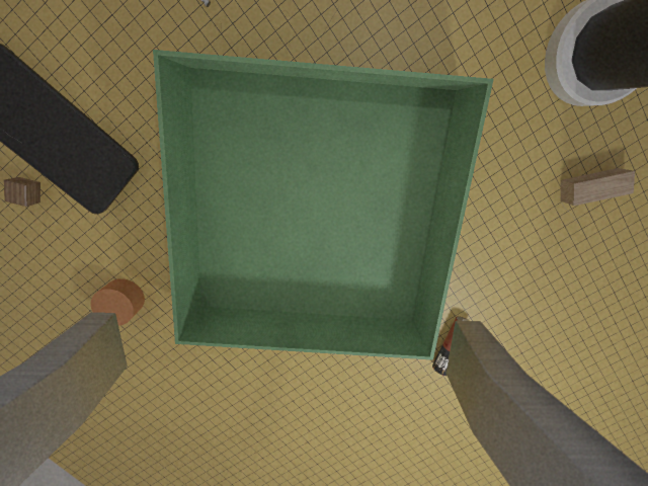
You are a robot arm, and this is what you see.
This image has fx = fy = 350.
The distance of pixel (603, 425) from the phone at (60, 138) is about 28.5 in.
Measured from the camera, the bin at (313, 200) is 14.2 in away.
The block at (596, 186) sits 13.4 in from the camera.
